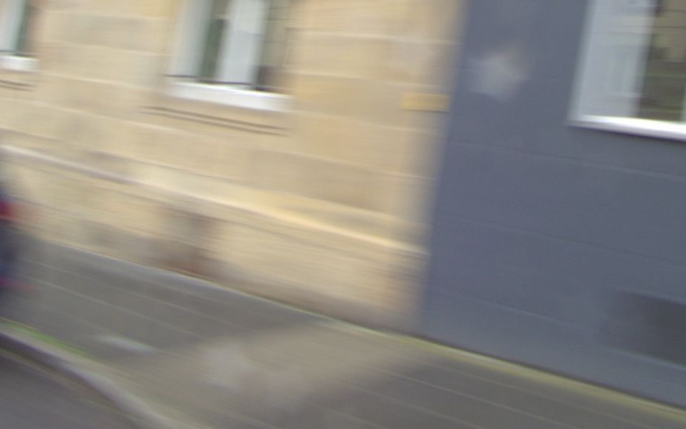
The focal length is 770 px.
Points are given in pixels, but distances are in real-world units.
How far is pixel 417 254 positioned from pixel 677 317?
2093 mm

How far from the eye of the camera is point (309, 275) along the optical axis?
7.25m

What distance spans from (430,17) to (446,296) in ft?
7.72

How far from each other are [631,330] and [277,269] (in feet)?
10.6

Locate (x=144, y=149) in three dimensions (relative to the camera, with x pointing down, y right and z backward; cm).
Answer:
(-70, -223, -862)

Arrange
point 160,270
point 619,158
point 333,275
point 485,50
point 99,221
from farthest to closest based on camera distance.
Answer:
point 99,221 → point 160,270 → point 333,275 → point 485,50 → point 619,158

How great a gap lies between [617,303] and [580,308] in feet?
0.96

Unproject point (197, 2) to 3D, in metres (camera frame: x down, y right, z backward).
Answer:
(-2.32, -1.67, -8.68)

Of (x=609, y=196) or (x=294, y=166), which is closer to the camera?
(x=609, y=196)

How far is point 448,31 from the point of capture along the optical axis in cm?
664

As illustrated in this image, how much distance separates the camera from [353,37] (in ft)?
23.5

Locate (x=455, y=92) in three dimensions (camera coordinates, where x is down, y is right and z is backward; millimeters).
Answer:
(-1010, 968, -6580)

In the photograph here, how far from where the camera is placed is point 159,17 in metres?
8.62

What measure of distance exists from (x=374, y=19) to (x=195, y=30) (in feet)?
8.42

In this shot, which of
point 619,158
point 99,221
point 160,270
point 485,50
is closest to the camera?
point 619,158

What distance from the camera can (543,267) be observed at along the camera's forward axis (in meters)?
6.11

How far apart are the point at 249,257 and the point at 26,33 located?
6.39 meters

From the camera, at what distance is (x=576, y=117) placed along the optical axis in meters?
6.00

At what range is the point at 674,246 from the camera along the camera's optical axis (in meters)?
5.59

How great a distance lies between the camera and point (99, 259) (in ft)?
28.4

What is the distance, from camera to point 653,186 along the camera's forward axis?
18.7 feet

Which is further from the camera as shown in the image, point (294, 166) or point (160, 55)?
point (160, 55)

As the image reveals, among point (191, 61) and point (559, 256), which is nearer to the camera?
point (559, 256)
